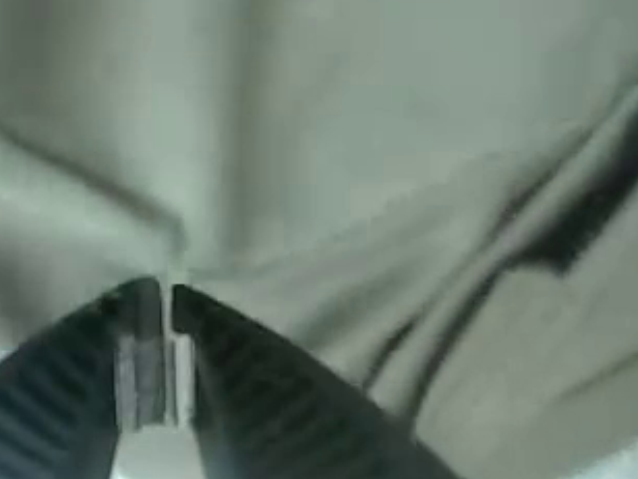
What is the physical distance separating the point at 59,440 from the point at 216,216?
54mm

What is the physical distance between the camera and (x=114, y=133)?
0.498 ft

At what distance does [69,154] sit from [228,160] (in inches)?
1.06

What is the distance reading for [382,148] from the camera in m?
0.164

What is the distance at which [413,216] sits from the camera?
16.8 cm

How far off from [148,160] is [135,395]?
0.038 metres

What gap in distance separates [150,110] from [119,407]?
47mm

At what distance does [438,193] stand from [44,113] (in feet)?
0.227

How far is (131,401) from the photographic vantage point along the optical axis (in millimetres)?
146

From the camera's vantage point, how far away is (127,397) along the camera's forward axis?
0.145 m

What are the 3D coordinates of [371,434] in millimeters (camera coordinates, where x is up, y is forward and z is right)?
(-25, 124, 7)

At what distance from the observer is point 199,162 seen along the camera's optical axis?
15.6cm

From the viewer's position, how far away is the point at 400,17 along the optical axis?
0.512 feet

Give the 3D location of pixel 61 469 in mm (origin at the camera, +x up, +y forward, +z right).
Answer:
(-28, 114, -31)

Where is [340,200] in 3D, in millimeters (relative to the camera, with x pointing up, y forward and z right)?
(7, 167, 4)

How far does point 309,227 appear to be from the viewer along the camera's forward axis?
16.8cm

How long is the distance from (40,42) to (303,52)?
43mm

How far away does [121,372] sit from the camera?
5.60 inches
